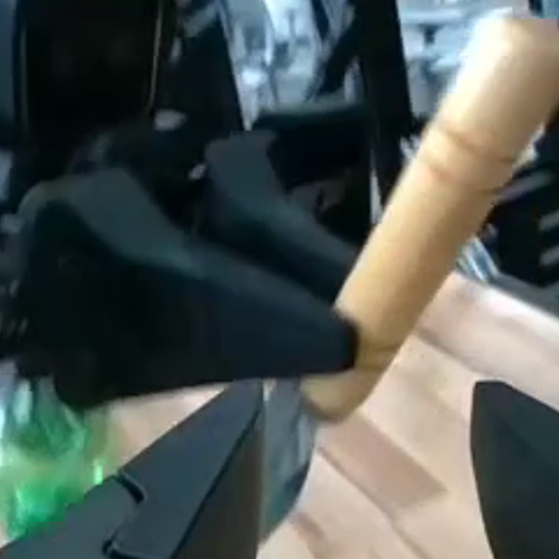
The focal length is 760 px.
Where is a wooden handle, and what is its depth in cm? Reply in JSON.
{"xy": [522, 64], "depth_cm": 12.4}
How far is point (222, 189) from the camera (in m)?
0.20
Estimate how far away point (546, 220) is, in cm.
84.7
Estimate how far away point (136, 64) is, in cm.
22.4
